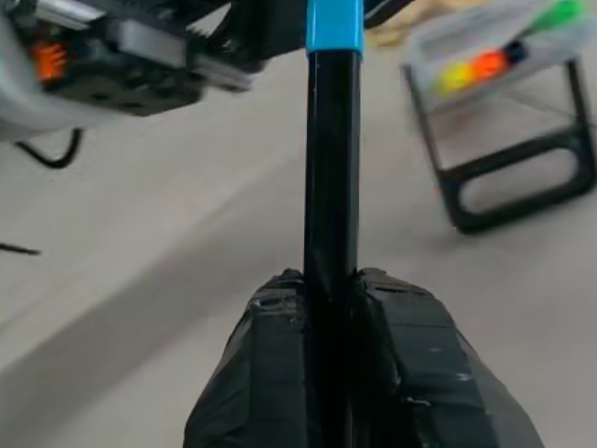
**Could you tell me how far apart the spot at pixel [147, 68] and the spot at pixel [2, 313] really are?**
About 290 millimeters

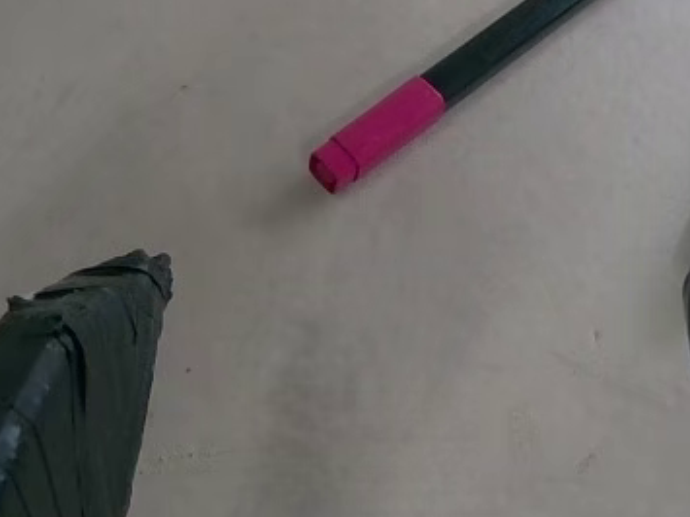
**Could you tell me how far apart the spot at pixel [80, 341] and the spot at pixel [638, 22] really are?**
About 166 millimeters

